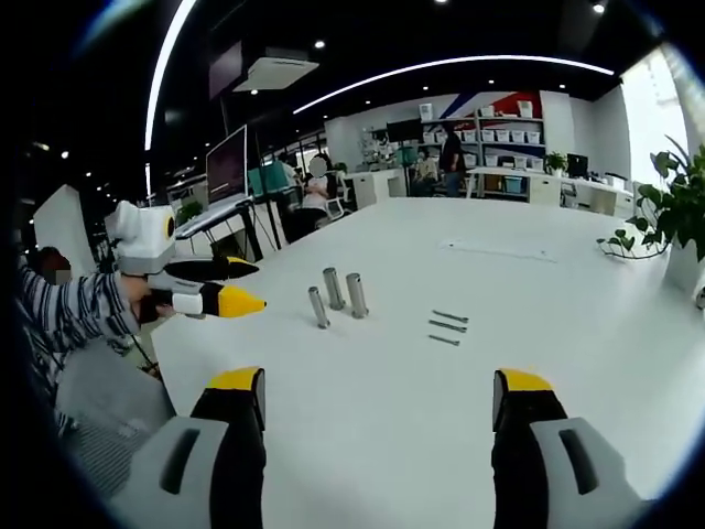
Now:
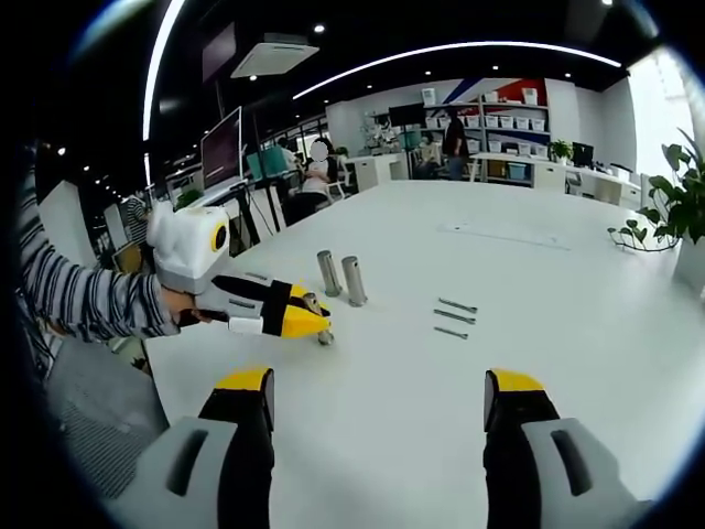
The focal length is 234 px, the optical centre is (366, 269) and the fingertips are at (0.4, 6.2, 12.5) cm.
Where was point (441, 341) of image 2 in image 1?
[435, 348]
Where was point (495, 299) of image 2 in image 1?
[485, 310]
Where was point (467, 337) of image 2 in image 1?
[459, 344]
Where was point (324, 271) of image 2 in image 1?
[329, 286]
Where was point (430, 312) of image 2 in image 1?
[425, 322]
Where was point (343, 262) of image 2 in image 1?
[347, 278]
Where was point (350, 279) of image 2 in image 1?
[353, 293]
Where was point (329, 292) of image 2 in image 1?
[334, 305]
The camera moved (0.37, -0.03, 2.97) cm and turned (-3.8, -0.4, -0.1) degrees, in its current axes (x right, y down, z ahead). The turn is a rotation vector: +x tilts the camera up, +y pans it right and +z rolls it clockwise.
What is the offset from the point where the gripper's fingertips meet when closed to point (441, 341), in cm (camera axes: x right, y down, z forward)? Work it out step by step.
Same point in image 1: (435, 348)
Lens distortion: too large to triangulate
Depth by eye: about 22.7 cm
Right of the camera: about 7.9 cm
Down from the camera: about 7.5 cm
Offset = (right, down, depth) - fingertips = (7.9, 7.5, 22.7) - (0.4, 6.2, 12.5) = (7.5, 1.3, 10.2) cm
Is that point where the fingertips would close? no
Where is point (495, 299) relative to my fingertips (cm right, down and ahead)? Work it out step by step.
Same point in image 1: (485, 310)
Lens distortion: too large to triangulate
Depth by eye: about 26.5 cm
Right of the camera: about 16.5 cm
Down from the camera: about 3.8 cm
Offset = (right, down, depth) - fingertips = (16.5, 3.8, 26.5) - (0.4, 6.2, 12.5) = (16.1, -2.4, 14.0) cm
Is that point where the fingertips would close? no
